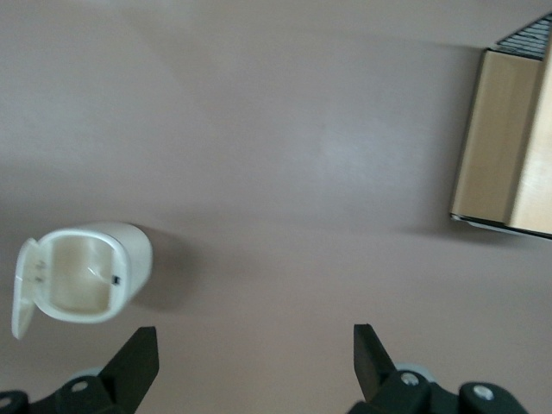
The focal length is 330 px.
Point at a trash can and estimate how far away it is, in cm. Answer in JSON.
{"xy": [81, 272], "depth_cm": 54.9}
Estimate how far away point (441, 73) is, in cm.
57.6
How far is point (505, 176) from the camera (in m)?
0.493
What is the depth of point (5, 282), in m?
0.588
